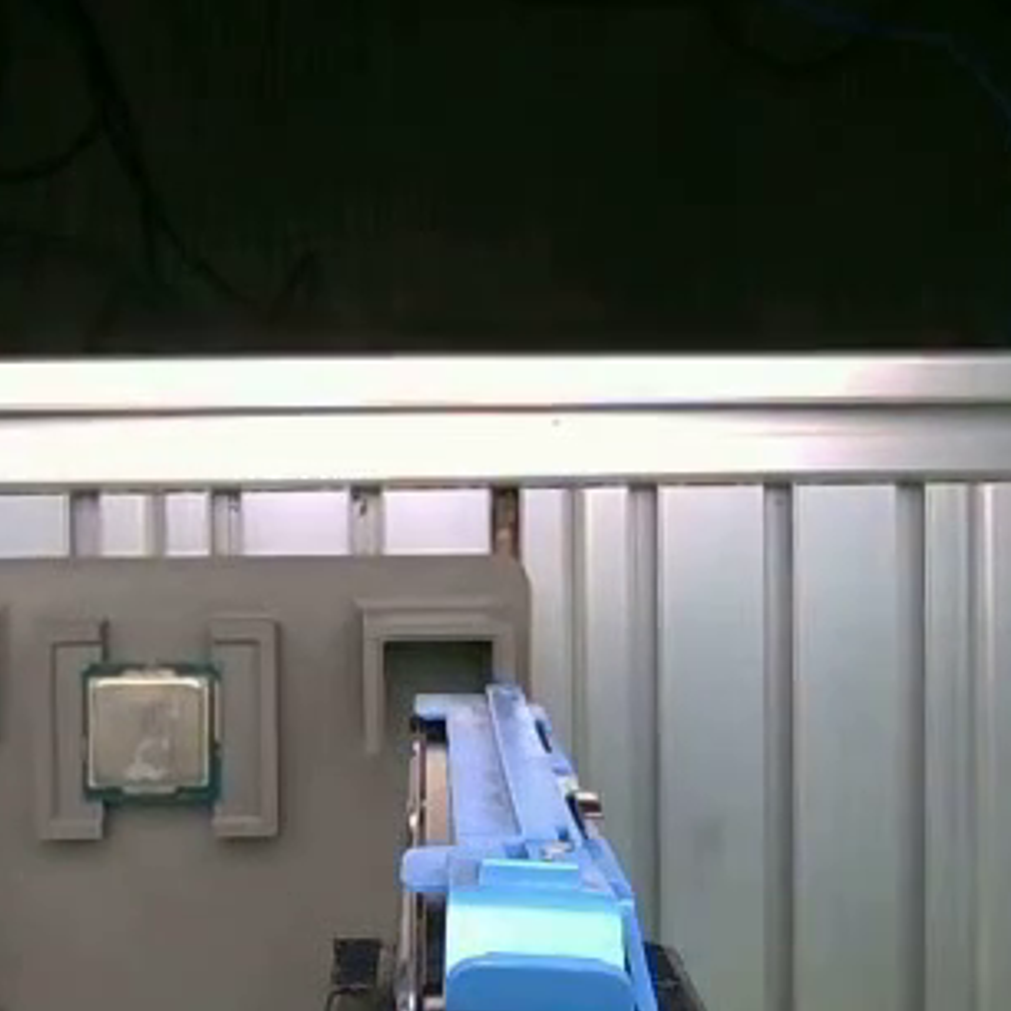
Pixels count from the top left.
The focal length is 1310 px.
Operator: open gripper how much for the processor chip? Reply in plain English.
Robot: The estimated width of the processor chip is 34 mm.
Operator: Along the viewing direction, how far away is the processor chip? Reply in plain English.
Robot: Looking through the camera, the processor chip is about 349 mm away.
